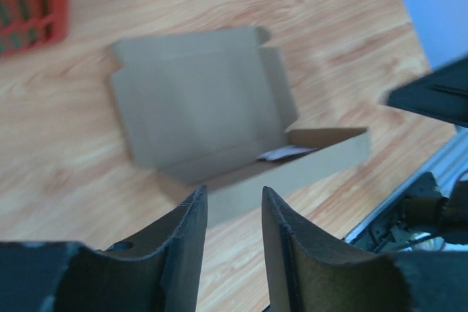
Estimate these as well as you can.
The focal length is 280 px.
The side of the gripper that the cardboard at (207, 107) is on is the left.
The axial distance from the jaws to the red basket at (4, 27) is 146 mm.
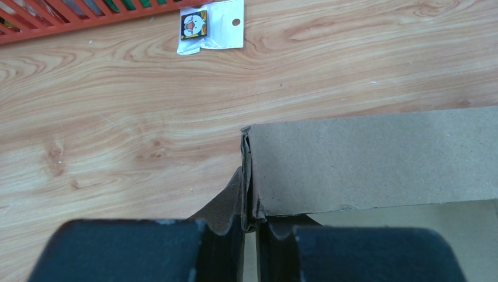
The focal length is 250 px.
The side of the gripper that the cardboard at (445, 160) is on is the right.
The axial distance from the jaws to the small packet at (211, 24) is 159 mm.
